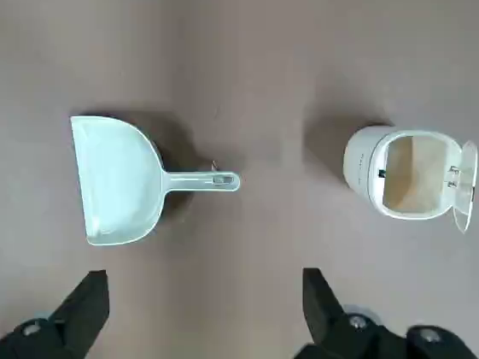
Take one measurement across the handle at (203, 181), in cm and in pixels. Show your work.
Real size ≈ 12.7 cm
Opposite edges: (164, 181), (240, 181)
Size in pixels = 240 - 164 = 76 px
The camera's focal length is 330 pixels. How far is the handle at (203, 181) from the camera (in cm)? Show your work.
Distance = focal length × real size / size in pixels = 330 × 12.7 / 76 = 55.1 cm
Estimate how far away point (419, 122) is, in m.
0.59
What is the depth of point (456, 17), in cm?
55.9
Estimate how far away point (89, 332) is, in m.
0.12
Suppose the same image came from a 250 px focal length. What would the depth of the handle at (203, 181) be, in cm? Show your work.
Distance = focal length × real size / size in pixels = 250 × 12.7 / 76 = 41.8 cm
